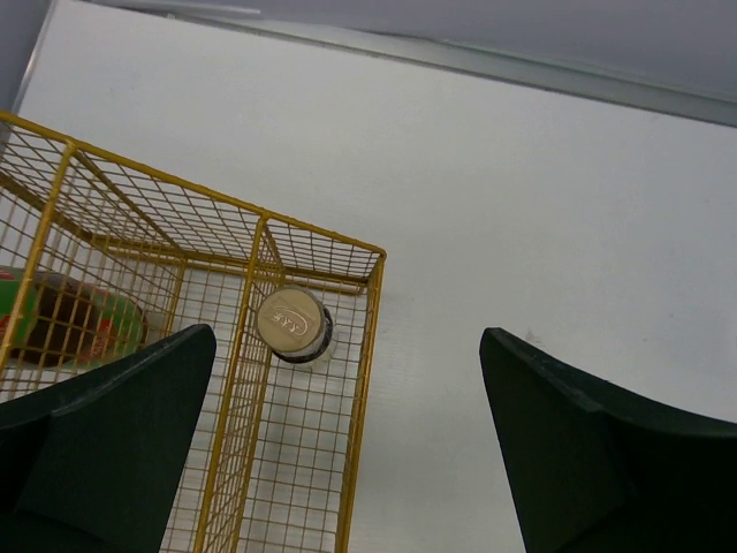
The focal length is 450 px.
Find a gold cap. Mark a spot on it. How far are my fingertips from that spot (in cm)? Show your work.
Where the fingertips would meet: pixel (347, 334), depth ≈ 14.9 cm
Gold cap: pixel (290, 323), depth ≈ 19.2 cm
Forward = object depth − fingertip depth = 19.2 − 14.9 = 4.3 cm
Right of the fingertips ≈ -2.6 cm
Down from the fingertips ≈ 0.0 cm
Distance = √(forward² + right² + down²) = √(4.3² + (-2.6)² + 0.0²) = 5.0 cm
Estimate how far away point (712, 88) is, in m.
0.481
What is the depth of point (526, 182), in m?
0.434
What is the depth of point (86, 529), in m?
0.083
